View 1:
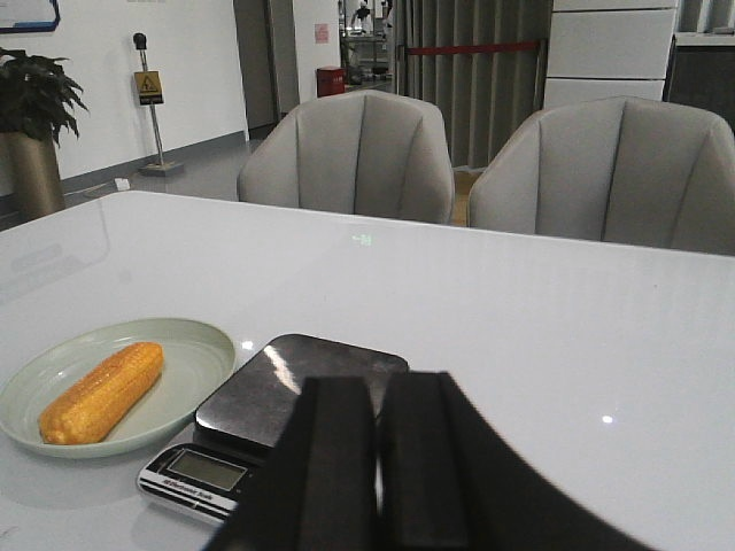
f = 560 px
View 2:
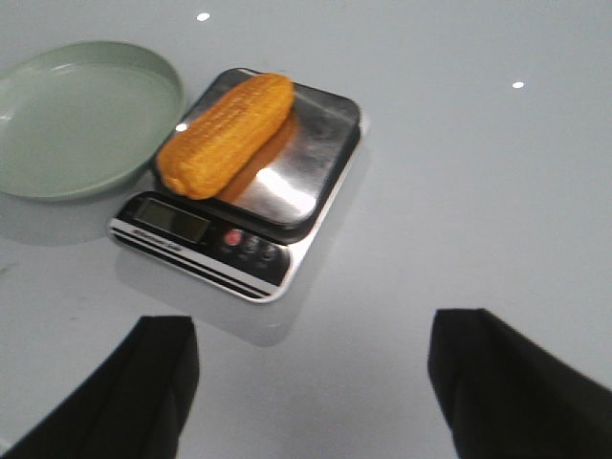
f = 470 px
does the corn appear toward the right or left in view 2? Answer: left
